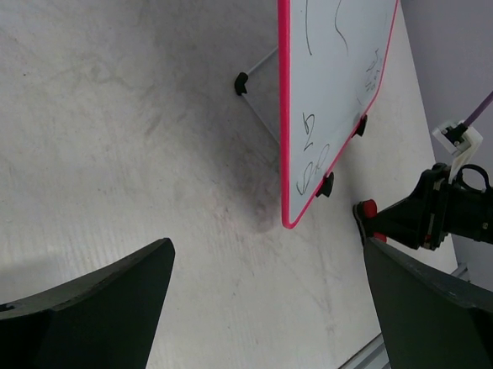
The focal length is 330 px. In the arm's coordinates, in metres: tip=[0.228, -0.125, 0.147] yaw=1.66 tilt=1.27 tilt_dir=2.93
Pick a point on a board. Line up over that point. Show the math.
Board: pixel (333, 41)
Going straight down, the gripper lands at: (139, 264)
Gap right in the image: about 0.095 m
Gap up in the image: about 0.182 m
Image right, in the arm's axes = (cos(yaw), sin(yaw)) = (cos(1.66), sin(1.66)) = (-0.089, 0.996)
Image up, in the arm's axes = (-sin(yaw), cos(yaw)) = (-0.996, -0.089)
Move = gap right * image right + gap up * image up = 0.095 * (-0.089, 0.996) + 0.182 * (-0.996, -0.089) = (-0.190, 0.078) m
Target = tip + move = (0.228, -0.125) + (-0.190, 0.078) = (0.038, -0.047) m
Distance to move = sqrt((-0.190)^2 + 0.078^2) = 0.205 m
Lined up already (within 0.02 m)? 0.205 >= 0.02, so no
